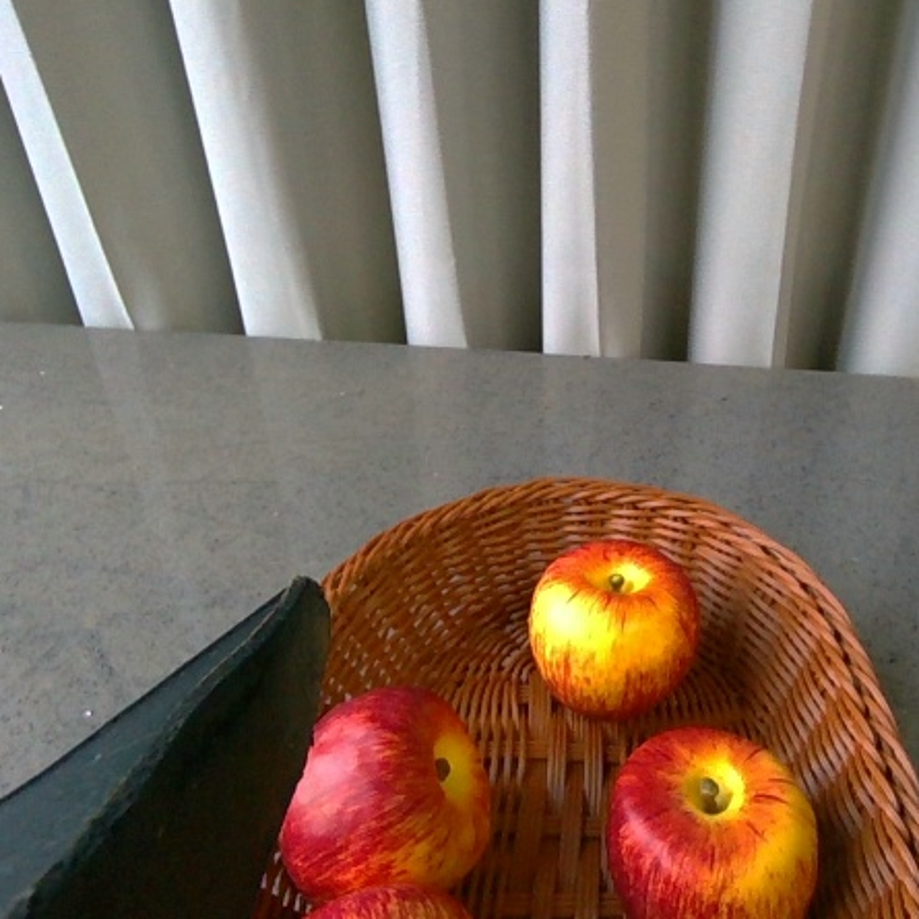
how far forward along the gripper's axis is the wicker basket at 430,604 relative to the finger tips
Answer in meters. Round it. 0.23 m
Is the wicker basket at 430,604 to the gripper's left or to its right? left
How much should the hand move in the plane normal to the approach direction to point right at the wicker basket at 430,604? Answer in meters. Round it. left: 0.08 m / down: 0.20 m
